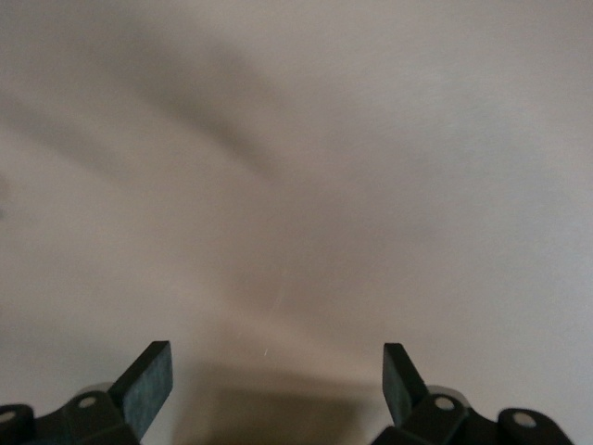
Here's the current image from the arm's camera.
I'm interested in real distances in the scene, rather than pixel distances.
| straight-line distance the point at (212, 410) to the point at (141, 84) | 0.35 meters |
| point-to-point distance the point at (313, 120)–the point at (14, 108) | 0.17 meters |
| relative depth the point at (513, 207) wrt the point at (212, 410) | -0.13 meters |
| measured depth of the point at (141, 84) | 0.20 meters |
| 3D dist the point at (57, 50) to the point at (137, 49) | 0.04 meters |
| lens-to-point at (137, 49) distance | 0.19 meters |
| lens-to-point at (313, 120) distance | 0.22 meters |
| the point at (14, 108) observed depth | 0.20 meters |
